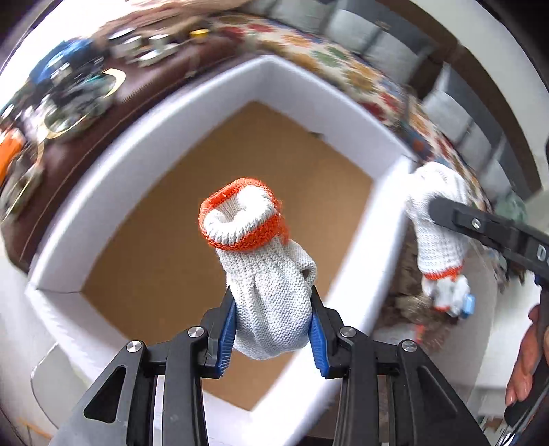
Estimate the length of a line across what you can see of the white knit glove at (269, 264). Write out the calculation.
Actual span ≈ 4.4 cm
Edge pixels: (226, 277), (307, 253)
Span in the image = √((307 - 226)² + (277 - 253)²) = 84 px
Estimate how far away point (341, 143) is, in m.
0.348
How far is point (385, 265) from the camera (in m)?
0.209
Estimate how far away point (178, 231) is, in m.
0.260
